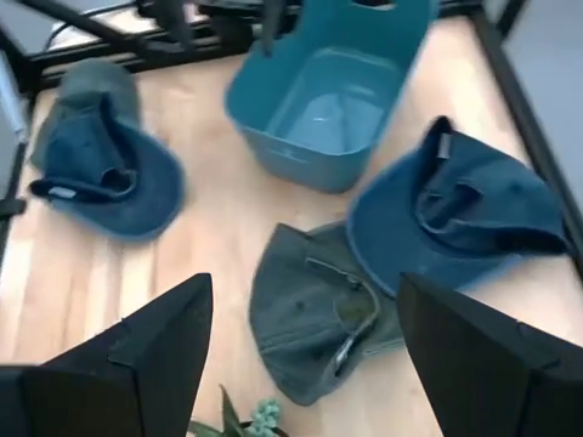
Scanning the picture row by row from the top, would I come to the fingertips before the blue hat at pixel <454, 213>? no
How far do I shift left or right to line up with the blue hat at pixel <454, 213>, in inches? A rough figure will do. right by 9 in
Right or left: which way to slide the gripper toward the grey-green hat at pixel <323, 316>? right
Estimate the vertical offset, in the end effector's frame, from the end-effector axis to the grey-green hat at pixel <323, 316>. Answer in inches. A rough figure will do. down by 8 in
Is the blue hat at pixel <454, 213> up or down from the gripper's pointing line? down
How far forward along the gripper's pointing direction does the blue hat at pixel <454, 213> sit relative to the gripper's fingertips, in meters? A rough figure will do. 0.34 m
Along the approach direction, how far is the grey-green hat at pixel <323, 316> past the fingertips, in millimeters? 276 mm
